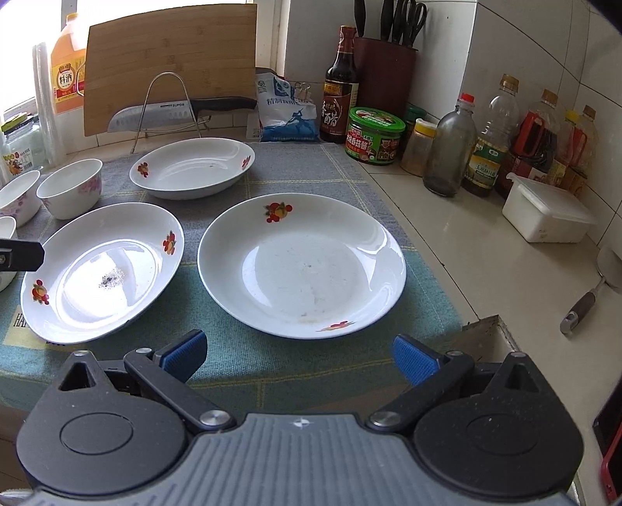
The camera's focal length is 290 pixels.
Depth ordering question: the spot at (123, 335) in front of the spot at (139, 180) relative to the camera?
A) Yes
B) No
Answer: A)
Which is nearer to us in this shot, the spot at (477, 111) or the spot at (393, 70)?
A) the spot at (477, 111)
B) the spot at (393, 70)
Answer: A)
Is the spot at (224, 233) or the spot at (101, 102) the nearer one?
A) the spot at (101, 102)
B) the spot at (224, 233)
Answer: B)
What's the distance from my viewpoint to the spot at (313, 433)?
A) 9.4 cm
B) 2.8 cm
C) 1.6 cm
D) 5.2 cm
Answer: D)
